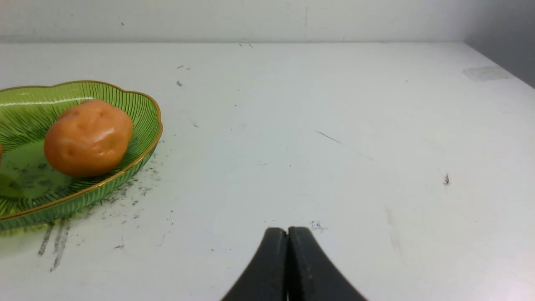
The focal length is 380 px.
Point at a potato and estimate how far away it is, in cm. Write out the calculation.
Position in the image: (87, 136)
Edge pixels: (70, 176), (105, 102)
Size in the image = sqrt((105 - 70)^2 + (176 - 102)^2) = 82 px
Actual size: about 7.9 cm
Depth = focal length * actual size / size in the image = 380 * 7.9 / 82 = 36.6 cm
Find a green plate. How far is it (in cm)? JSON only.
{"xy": [137, 105], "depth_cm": 44.0}
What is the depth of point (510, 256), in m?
0.307
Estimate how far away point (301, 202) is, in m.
0.356
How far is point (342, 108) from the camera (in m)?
0.522
